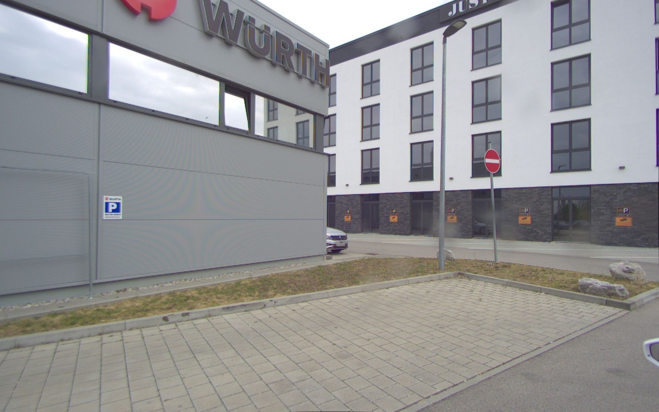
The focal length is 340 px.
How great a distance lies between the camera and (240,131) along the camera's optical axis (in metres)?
8.33

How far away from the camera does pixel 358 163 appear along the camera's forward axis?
85.0 ft

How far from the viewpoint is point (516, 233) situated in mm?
19025

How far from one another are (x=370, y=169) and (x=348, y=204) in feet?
10.2

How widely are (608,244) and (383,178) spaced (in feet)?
43.3

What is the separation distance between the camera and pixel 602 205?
54.8 ft

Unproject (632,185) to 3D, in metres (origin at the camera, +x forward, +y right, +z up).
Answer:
(16.02, 14.23, 1.06)

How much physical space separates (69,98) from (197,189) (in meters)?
2.64

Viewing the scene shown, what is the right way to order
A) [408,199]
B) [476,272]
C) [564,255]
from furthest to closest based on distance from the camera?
[408,199] > [564,255] > [476,272]

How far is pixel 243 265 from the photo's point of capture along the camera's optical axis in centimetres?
840

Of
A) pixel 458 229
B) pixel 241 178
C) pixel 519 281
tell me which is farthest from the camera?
pixel 458 229

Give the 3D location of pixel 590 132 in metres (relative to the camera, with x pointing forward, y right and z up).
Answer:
(17.02, 13.02, 3.67)

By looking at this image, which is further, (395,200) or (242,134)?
(395,200)

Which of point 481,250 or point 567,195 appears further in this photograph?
point 567,195

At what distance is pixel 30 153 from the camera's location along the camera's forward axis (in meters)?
5.20

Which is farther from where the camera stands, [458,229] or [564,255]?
[458,229]

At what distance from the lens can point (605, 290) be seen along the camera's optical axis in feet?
19.2

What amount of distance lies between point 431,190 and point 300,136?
13170 millimetres

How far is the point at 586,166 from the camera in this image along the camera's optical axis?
17.2 m

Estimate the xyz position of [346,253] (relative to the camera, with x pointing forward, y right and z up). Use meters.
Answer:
(12.15, 0.54, -1.57)

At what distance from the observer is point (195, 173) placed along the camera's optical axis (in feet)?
23.9

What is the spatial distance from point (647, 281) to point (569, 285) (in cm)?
202

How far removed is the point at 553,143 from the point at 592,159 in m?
2.01
